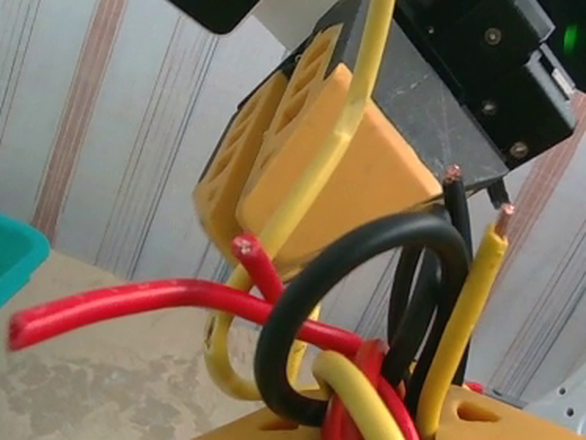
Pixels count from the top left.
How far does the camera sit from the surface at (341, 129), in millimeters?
That's 121 millimeters.
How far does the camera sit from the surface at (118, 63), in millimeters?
That's 706 millimeters.
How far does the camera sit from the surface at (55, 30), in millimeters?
That's 702 millimeters.
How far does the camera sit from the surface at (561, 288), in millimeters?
That's 736 millimeters.
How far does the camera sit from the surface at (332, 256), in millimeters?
That's 70 millimeters.
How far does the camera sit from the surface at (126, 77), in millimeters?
That's 711 millimeters.
